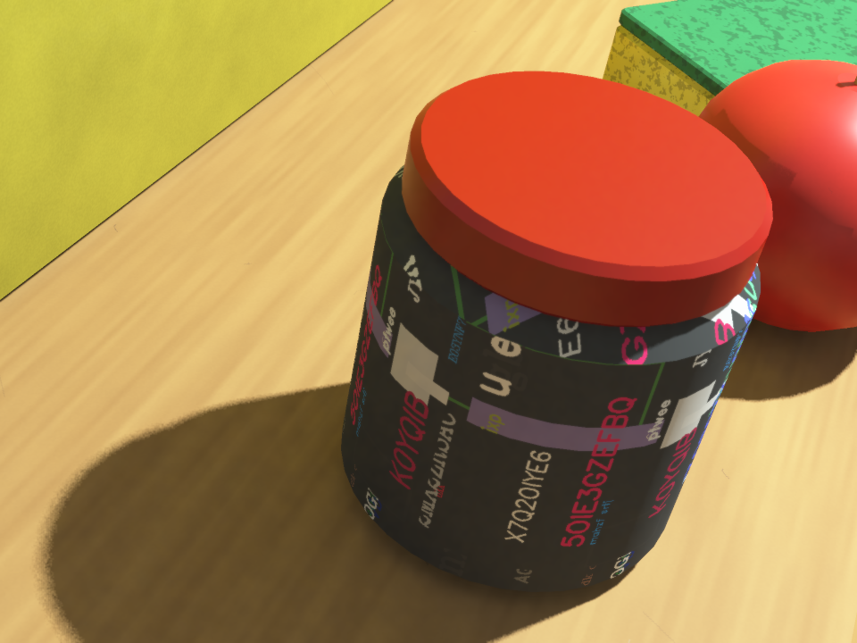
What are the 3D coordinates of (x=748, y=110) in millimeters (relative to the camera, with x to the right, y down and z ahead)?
(90, -59, 368)

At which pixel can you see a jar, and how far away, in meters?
(548, 326), 0.254 meters

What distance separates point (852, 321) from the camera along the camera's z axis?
14.89 inches

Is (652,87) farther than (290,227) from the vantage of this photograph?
Yes

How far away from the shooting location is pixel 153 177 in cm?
40.0

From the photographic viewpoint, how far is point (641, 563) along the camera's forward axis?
1.040 ft

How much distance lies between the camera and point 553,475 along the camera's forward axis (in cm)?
27.3

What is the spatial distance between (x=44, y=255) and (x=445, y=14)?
0.764ft

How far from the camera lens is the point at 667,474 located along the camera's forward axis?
28.7 cm

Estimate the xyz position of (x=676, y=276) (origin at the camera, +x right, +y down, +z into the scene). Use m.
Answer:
(0.047, -0.009, 0.248)

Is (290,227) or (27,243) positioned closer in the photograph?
(27,243)

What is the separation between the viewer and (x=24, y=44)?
0.31 m

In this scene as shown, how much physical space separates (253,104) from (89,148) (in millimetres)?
96

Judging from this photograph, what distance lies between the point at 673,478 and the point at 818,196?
0.10 metres

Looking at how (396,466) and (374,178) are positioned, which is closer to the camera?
(396,466)

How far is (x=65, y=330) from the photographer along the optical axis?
1.139 feet

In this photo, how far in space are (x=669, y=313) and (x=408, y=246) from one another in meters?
0.06

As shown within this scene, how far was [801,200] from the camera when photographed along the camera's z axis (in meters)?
0.35
